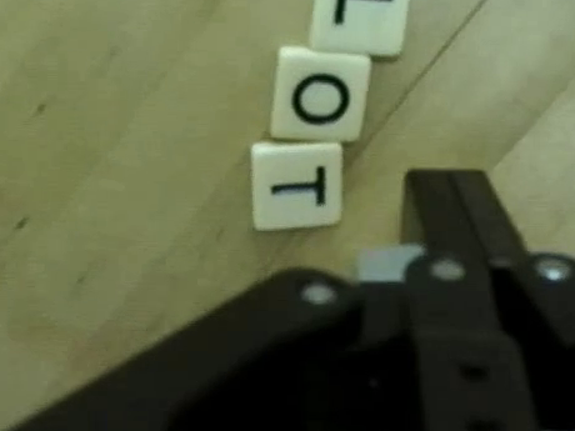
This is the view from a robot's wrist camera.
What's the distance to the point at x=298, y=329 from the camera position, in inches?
4.5 in.
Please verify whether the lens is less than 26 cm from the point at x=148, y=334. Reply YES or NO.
YES.
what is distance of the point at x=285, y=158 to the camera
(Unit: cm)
18.8 cm.
